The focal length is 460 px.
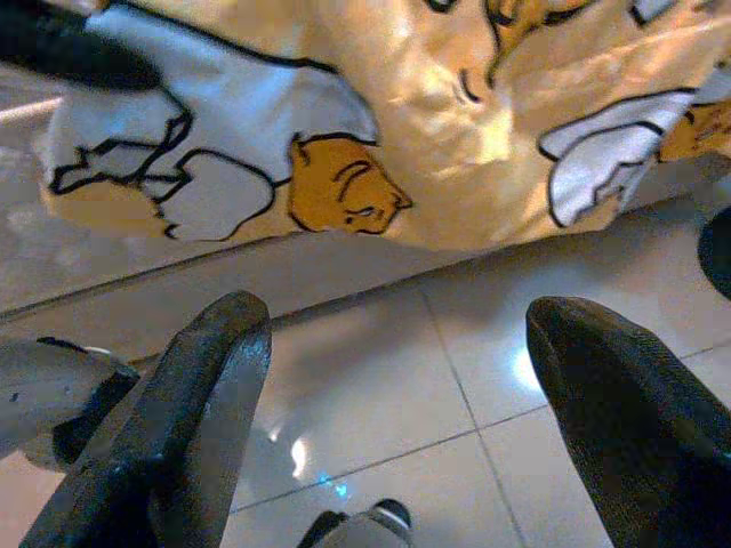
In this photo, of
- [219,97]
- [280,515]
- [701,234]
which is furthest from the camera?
[701,234]

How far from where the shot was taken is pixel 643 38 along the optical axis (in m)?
0.39

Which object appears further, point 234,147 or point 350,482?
point 350,482

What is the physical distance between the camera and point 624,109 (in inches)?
16.90

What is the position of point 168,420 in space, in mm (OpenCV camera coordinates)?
(-25, 20, 61)

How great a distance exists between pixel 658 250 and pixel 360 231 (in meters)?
0.65

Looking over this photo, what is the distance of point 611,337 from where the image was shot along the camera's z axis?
0.248 feet

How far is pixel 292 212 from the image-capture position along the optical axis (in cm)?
43.0

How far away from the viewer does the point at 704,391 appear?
0.07 metres

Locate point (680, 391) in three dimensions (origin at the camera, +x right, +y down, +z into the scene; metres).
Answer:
(0.044, 0.017, 0.065)

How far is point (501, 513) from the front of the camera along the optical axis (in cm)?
64.8

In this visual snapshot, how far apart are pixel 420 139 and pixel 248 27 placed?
0.14 metres

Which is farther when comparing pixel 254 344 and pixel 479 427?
pixel 479 427

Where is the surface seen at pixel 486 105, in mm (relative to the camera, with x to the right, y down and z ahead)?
(92, -124, 348)

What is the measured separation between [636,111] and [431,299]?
0.42 metres

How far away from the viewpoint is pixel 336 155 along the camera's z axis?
38.3cm

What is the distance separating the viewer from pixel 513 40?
34.7 cm

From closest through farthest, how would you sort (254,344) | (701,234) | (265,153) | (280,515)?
(254,344) < (265,153) < (280,515) < (701,234)

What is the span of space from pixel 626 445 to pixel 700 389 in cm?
1.3

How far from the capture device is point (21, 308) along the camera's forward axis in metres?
0.51

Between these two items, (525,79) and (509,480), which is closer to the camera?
(525,79)

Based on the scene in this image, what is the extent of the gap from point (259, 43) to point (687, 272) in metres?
0.85

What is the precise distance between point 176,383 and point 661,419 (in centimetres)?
6.7
